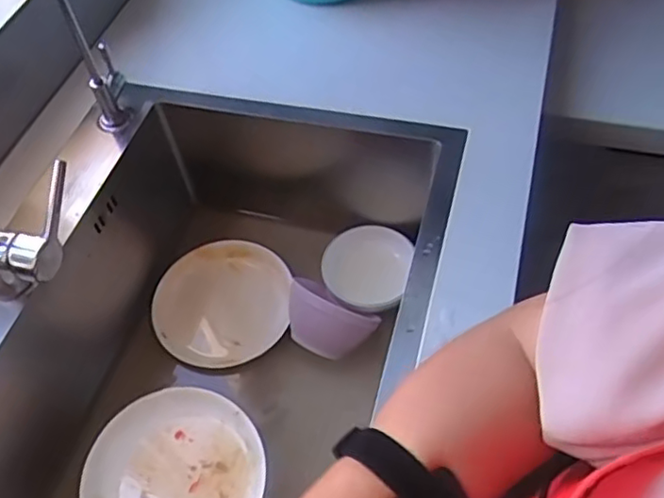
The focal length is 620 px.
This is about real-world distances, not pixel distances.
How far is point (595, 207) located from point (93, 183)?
62.3 cm

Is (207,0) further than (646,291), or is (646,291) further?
(207,0)

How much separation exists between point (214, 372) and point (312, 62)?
558mm

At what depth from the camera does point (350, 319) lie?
70.0cm

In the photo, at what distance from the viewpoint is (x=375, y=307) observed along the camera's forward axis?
76.9cm

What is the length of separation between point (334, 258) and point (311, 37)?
39.1cm

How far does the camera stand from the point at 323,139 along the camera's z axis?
28.65 inches

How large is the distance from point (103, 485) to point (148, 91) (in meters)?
0.460

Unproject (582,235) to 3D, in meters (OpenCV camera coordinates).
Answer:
(0.131, -0.007, 0.327)

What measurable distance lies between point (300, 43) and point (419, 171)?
39.1cm

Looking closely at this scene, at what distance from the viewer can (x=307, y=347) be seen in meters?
0.726

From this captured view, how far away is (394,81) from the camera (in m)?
1.051

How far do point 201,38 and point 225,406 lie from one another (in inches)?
30.82

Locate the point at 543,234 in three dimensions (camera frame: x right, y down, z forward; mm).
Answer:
(282, -19, 832)

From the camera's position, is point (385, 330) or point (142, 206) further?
point (142, 206)

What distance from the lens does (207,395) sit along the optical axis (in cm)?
66.5

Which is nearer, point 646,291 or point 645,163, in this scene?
point 646,291

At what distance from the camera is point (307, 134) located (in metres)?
0.729

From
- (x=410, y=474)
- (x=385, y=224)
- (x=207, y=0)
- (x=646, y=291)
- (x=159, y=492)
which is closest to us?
(x=646, y=291)

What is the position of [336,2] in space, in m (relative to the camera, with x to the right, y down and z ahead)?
(0.006, -0.338, 0.845)

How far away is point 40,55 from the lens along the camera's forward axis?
2.186 feet

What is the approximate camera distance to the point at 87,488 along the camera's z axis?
62.8 cm

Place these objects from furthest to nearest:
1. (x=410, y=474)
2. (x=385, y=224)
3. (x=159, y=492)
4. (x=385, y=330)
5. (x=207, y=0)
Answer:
(x=207, y=0) → (x=385, y=224) → (x=385, y=330) → (x=159, y=492) → (x=410, y=474)
